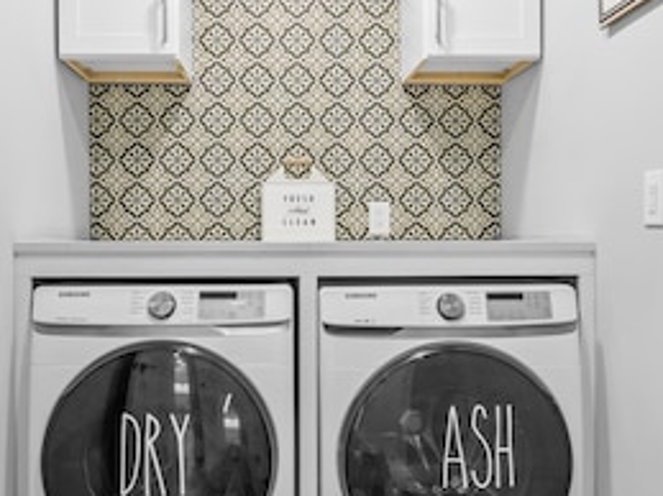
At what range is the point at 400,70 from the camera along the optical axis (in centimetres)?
285

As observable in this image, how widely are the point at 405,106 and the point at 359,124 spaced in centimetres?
18

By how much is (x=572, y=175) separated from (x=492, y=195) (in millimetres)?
679

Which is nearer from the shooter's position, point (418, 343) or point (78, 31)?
point (418, 343)

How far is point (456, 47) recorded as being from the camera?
96.9 inches

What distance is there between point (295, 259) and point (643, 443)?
914 millimetres

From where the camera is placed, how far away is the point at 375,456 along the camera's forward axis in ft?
6.31

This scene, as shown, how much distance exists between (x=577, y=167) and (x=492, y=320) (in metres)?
0.52

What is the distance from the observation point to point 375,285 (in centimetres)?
201

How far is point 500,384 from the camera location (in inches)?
76.7

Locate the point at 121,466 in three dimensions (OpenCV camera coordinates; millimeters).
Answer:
(-506, 524, 1852)

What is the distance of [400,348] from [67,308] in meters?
0.83

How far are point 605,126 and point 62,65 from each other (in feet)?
5.36

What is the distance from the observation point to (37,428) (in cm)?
190

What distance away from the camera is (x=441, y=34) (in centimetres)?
245

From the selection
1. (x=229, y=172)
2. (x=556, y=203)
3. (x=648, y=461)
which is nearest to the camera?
(x=648, y=461)

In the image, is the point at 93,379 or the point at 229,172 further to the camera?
the point at 229,172

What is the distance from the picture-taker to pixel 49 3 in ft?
7.50

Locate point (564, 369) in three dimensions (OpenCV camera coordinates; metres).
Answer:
(0.58, 0.30, 2.00)

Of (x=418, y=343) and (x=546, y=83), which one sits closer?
(x=418, y=343)

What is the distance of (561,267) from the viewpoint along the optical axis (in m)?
2.04

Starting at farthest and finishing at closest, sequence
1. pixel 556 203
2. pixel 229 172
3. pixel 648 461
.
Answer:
pixel 229 172 → pixel 556 203 → pixel 648 461

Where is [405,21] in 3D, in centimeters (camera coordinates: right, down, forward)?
(26, -80, 277)
